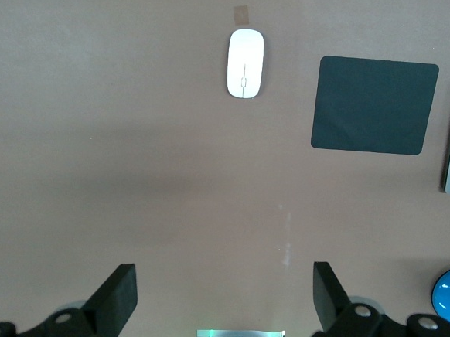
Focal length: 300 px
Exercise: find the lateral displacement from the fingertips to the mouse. right: 1.1 centimeters
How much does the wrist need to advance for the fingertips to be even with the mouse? 36.1 centimeters
